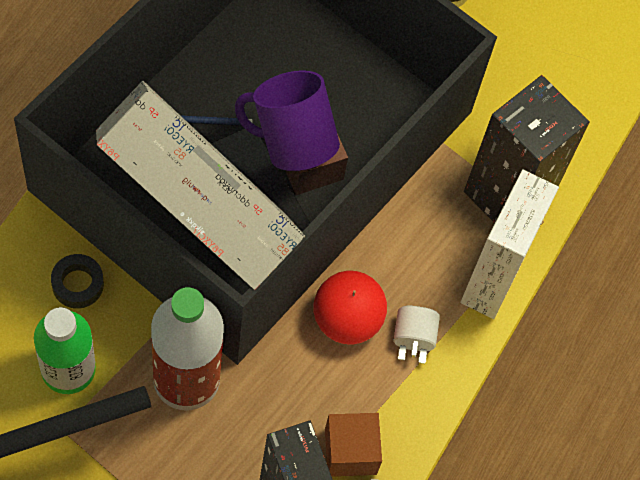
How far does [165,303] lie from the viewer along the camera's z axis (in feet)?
5.35

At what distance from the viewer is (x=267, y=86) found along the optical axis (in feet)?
5.84

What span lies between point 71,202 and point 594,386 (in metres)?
1.03

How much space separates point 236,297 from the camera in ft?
5.35

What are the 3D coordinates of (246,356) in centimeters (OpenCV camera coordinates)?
(-7.7, 12.2, 178.8)

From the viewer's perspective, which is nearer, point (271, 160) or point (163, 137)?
point (163, 137)

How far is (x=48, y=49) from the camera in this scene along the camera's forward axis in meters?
2.66

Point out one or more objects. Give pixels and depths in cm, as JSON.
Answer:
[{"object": "box", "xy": [508, 243], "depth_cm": 166.9}]

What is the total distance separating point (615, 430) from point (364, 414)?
0.86m

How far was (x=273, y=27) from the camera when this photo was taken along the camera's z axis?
1942 mm

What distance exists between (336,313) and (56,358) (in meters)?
0.29

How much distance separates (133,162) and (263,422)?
1.073 feet

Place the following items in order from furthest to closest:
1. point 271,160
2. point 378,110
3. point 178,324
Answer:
point 378,110, point 271,160, point 178,324

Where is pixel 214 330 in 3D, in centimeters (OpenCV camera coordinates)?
(-10.0, 8.6, 161.8)

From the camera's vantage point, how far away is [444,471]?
2440 mm

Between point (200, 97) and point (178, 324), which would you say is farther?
point (200, 97)

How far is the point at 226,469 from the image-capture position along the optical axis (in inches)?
68.47

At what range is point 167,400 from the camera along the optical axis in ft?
5.74
